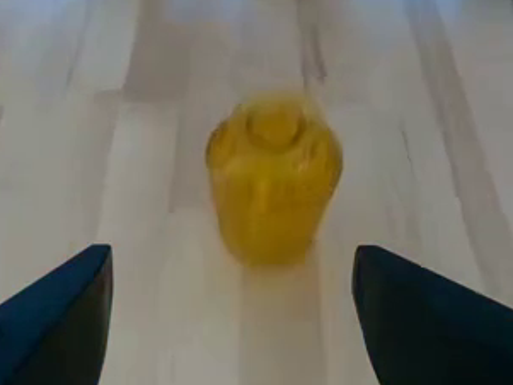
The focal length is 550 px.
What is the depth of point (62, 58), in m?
0.467
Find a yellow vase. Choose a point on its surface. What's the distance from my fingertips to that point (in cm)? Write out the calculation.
Where the fingertips would meet: pixel (231, 267), depth ~ 11.0 cm
Yellow vase: pixel (271, 149), depth ~ 27.4 cm
Ahead = object depth - fingertip depth = 27.4 - 11.0 = 16.4 cm
Right of the fingertips ~ 3.5 cm
Down from the fingertips ~ -3.0 cm
Total distance = sqrt(ahead**2 + right**2 + down**2) = sqrt(16.4**2 + 3.5**2 + (-3.0)**2) = 17.0 cm
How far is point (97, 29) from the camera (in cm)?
48.8
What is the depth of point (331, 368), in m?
0.298
